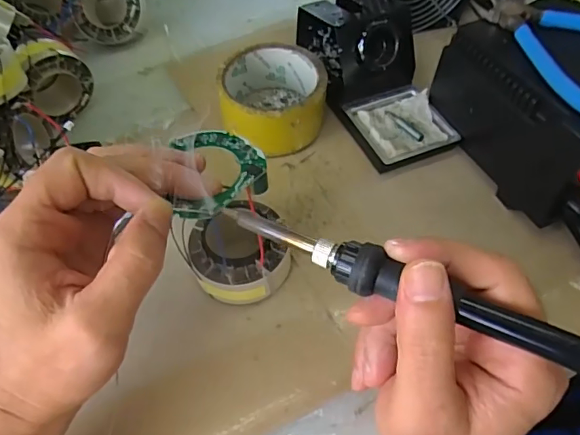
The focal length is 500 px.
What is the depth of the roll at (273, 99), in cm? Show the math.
Edge pixels: (273, 42), (273, 157)
Physical size ≈ 9.4 cm
Size in the image = 157 - 42 = 115 px
Depth = focal length · physical size / size in the image = 500 · 9.4 / 115 = 40.9 cm
